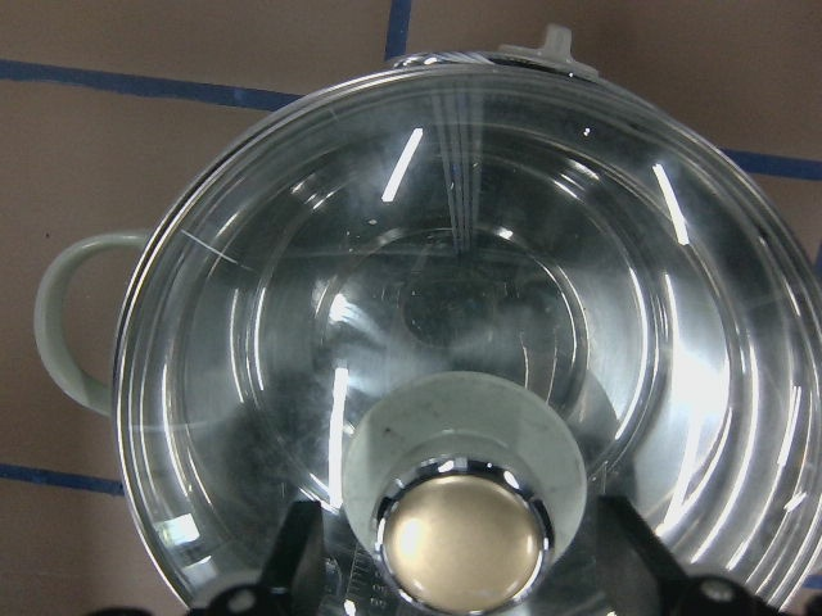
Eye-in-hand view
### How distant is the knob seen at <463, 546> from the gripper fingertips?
Distance is 1.7 cm.

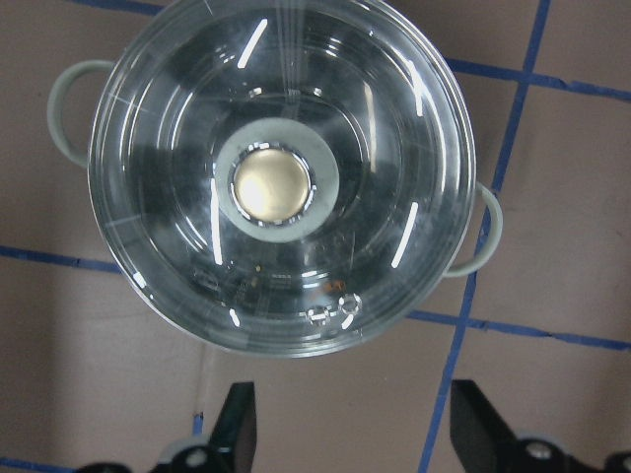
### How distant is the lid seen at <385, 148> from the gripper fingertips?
Distance is 19.1 cm.

